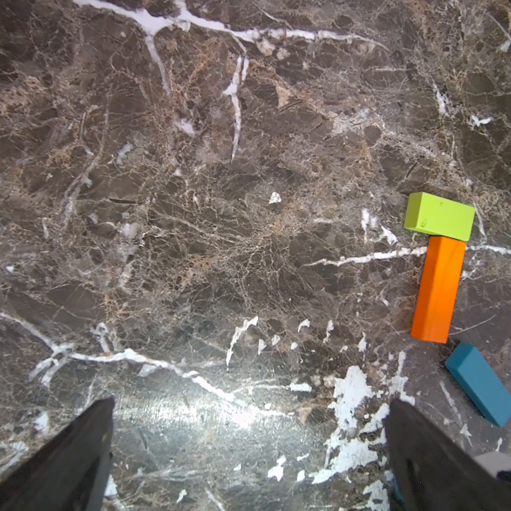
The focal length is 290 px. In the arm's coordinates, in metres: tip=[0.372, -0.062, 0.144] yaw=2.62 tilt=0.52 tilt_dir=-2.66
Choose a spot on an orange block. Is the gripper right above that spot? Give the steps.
Orange block: pixel (445, 249)
Spot straight below the gripper: (201, 319)
Gap right in the picture ≈ 0.214 m
Gap up in the picture ≈ 0.049 m
Picture right, in the arm's axes = (cos(yaw), sin(yaw)) = (cos(2.62), sin(2.62)) = (-0.867, 0.498)
Picture up, in the arm's axes = (-sin(yaw), cos(yaw)) = (-0.498, -0.867)
Move = gap right · picture right + gap up · picture up = 0.214 · (-0.867, 0.498) + 0.049 · (-0.498, -0.867) = (-0.210, 0.064) m
Target = tip + move = (0.372, -0.062) + (-0.210, 0.064) = (0.162, 0.002) m
Distance to move = √((-0.210)² + 0.064²) = 0.220 m
Lined up (within 0.02 m)? 0.220 ≥ 0.02, so no
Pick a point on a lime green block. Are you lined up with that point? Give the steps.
Lime green block: pixel (440, 217)
Spot straight below the gripper: (201, 319)
Gap right in the picture ≈ 0.207 m
Gap up in the picture ≈ 0.076 m
Picture right, in the arm's axes = (cos(yaw), sin(yaw)) = (cos(2.62), sin(2.62)) = (-0.867, 0.498)
Picture up, in the arm's axes = (-sin(yaw), cos(yaw)) = (-0.498, -0.867)
Move = gap right · picture right + gap up · picture up = 0.207 · (-0.867, 0.498) + 0.076 · (-0.498, -0.867) = (-0.217, 0.037) m
Target = tip + move = (0.372, -0.062) + (-0.217, 0.037) = (0.155, -0.025) m
Distance to move = √((-0.217)² + 0.037²) = 0.220 m
Lined up (within 0.02 m)? 0.220 ≥ 0.02, so no
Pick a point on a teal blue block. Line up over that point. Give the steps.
Teal blue block: pixel (465, 364)
Spot straight below the gripper: (201, 319)
Gap right in the picture ≈ 0.245 m
Gap up in the picture ≈ -0.053 m
Picture right, in the arm's axes = (cos(yaw), sin(yaw)) = (cos(2.62), sin(2.62)) = (-0.867, 0.498)
Picture up, in the arm's axes = (-sin(yaw), cos(yaw)) = (-0.498, -0.867)
Move = gap right · picture right + gap up · picture up = 0.245 · (-0.867, 0.498) + (-0.053) · (-0.498, -0.867) = (-0.186, 0.168) m
Target = tip + move = (0.372, -0.062) + (-0.186, 0.168) = (0.186, 0.106) m
Distance to move = √((-0.186)² + 0.168²) = 0.251 m
Lined up to begin with (within 0.02 m)? 0.251 ≥ 0.02, so no
